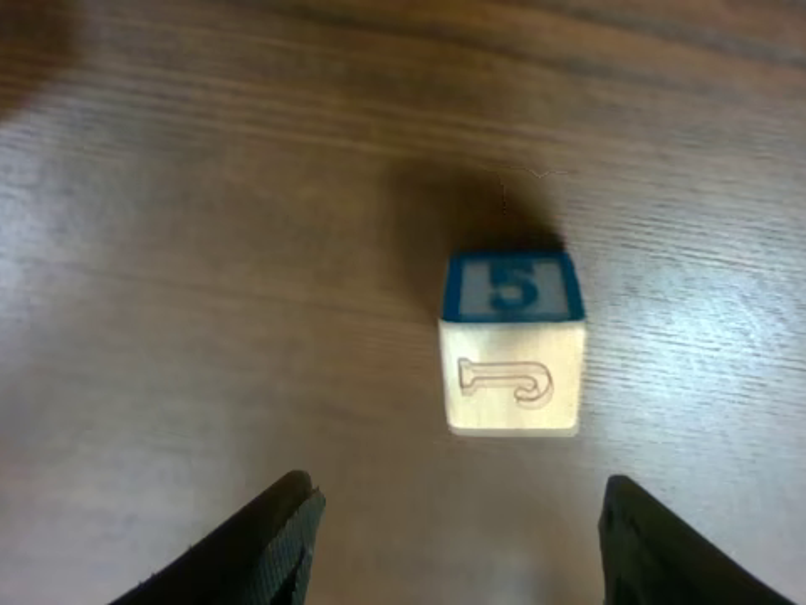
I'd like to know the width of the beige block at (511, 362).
1.1 inches

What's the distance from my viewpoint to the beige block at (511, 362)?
4.5 inches

